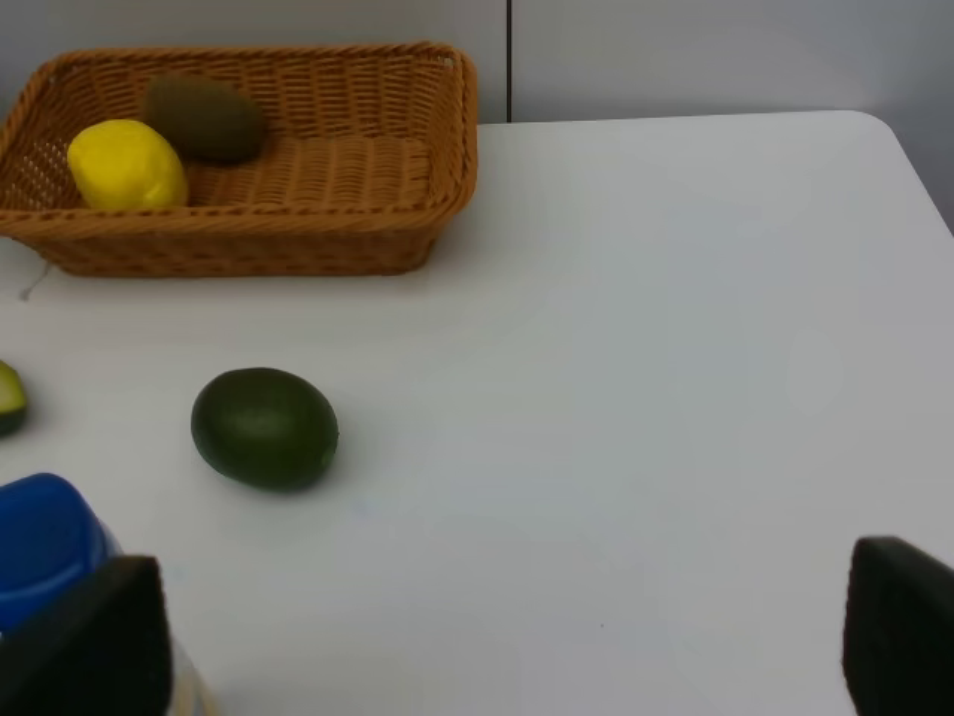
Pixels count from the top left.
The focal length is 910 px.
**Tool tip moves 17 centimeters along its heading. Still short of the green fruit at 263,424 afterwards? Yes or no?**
yes

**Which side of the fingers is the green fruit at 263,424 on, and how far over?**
9.6 centimeters to the left

